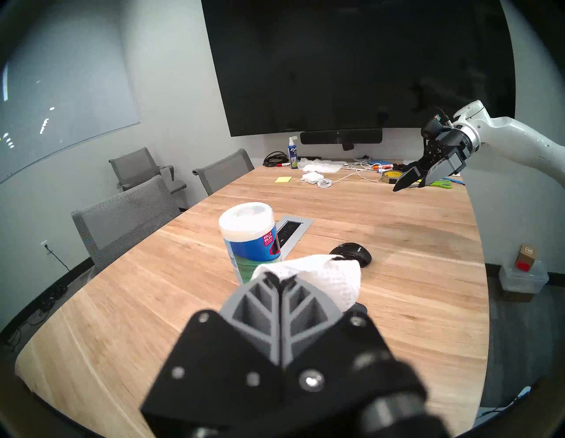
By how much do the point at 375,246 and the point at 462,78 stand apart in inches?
35.10

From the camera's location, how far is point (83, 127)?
1.753 metres

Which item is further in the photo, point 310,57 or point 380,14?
point 310,57

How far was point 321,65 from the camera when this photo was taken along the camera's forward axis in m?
1.041

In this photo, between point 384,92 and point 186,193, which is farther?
point 186,193

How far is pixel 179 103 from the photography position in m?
1.827

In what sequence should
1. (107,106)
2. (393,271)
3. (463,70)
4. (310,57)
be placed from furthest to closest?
(107,106) → (310,57) → (463,70) → (393,271)

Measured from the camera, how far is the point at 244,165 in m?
1.446

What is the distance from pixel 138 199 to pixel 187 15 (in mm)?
1513

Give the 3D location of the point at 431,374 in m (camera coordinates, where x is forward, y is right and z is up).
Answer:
(0.289, 0.246, -0.256)

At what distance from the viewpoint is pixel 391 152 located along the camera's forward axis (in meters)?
1.203

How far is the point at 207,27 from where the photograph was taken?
47.17 inches

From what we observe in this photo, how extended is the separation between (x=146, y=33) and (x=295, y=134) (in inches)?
70.55

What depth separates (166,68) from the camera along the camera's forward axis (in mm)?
1693

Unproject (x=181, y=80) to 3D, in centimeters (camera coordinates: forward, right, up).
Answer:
(167.9, -85.6, 118.0)

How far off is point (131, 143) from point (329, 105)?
2.261 meters

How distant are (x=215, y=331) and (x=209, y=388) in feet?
0.071

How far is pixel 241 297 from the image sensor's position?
0.297ft

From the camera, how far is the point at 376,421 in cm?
3.6

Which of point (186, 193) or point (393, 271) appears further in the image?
point (186, 193)

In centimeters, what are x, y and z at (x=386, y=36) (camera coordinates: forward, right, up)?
(82.7, 48.2, 83.2)

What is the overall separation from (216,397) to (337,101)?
128.2 centimetres

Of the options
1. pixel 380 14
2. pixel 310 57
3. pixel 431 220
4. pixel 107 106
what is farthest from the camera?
pixel 107 106
